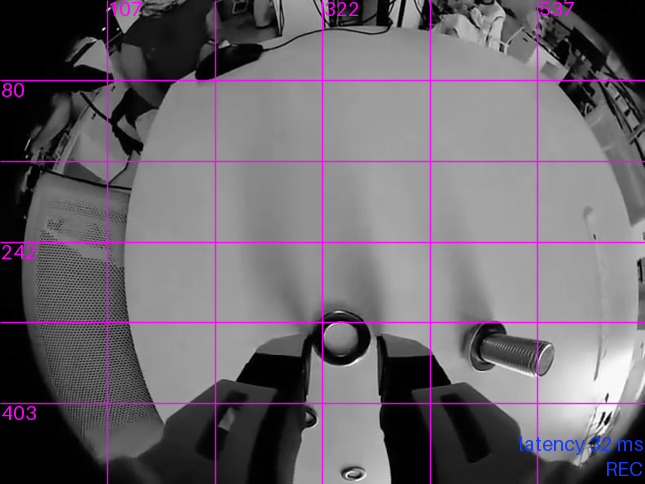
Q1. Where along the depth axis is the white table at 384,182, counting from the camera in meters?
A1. 0.149 m

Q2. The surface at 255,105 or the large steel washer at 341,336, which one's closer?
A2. the large steel washer at 341,336

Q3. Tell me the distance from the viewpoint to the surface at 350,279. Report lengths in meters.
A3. 0.134 m

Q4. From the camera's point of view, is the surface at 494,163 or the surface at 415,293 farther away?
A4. the surface at 494,163

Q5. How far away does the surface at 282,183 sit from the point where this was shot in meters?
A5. 0.153 m

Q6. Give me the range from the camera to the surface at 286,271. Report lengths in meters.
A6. 0.137 m

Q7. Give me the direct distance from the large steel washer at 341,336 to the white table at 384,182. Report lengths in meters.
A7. 0.111 m

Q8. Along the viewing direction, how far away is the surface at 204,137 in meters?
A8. 0.174 m

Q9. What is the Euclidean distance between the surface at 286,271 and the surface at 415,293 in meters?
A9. 0.085 m

